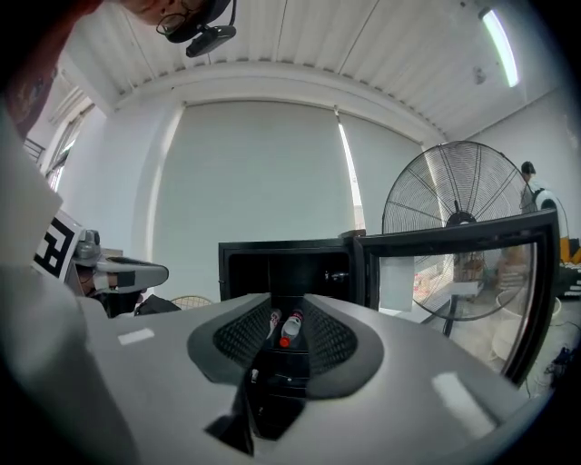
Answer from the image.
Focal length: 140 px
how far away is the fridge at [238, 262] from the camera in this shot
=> 16.4 inches
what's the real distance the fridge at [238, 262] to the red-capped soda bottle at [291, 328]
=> 14.3 inches
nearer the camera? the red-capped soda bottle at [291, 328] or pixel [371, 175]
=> The red-capped soda bottle at [291, 328]
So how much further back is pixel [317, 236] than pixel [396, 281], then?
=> 32.9 inches
